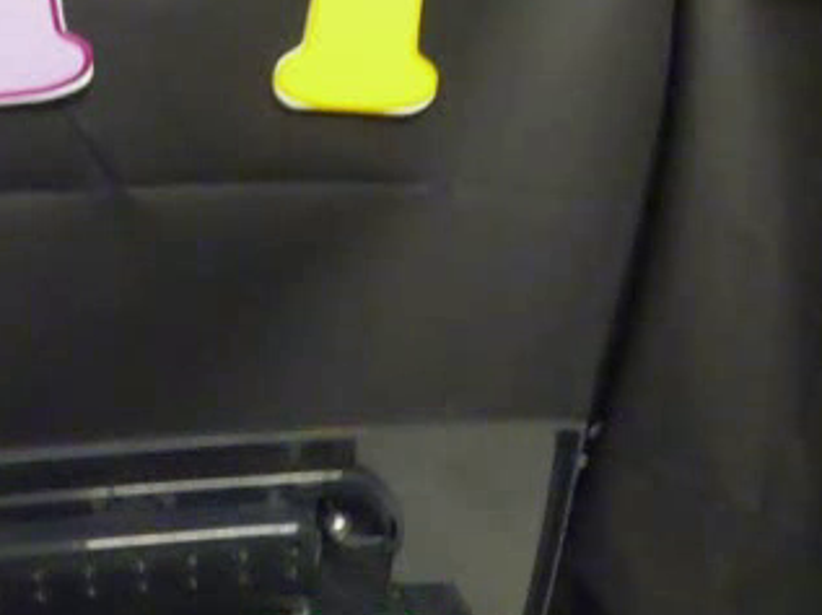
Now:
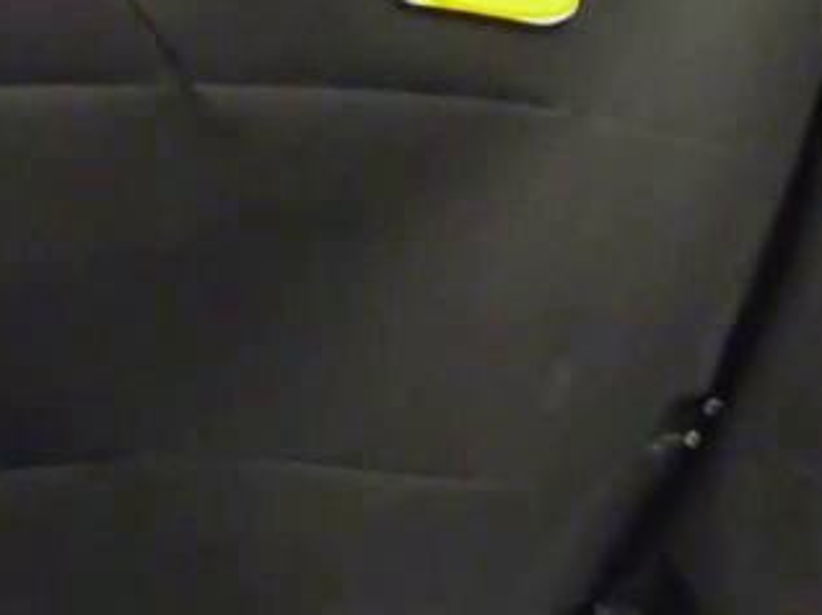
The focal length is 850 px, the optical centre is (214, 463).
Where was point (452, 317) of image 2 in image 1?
[352, 369]
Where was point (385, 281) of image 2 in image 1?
[291, 342]
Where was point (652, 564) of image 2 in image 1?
[559, 576]
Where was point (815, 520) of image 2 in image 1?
[699, 516]
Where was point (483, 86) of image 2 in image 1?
[359, 172]
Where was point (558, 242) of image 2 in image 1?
[437, 298]
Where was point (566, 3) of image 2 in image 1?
[424, 94]
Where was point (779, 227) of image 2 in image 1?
[635, 266]
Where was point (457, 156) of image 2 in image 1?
[343, 233]
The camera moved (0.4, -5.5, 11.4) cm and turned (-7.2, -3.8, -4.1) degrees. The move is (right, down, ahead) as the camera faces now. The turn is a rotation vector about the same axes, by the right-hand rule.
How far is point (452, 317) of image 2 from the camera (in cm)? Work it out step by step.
Same point in image 1: (352, 369)
Lens distortion: too large to triangulate
Depth by eye ≈ 65.1 cm
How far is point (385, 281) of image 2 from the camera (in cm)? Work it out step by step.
Same point in image 1: (291, 342)
Lens distortion: too large to triangulate
Depth by eye ≈ 62.3 cm
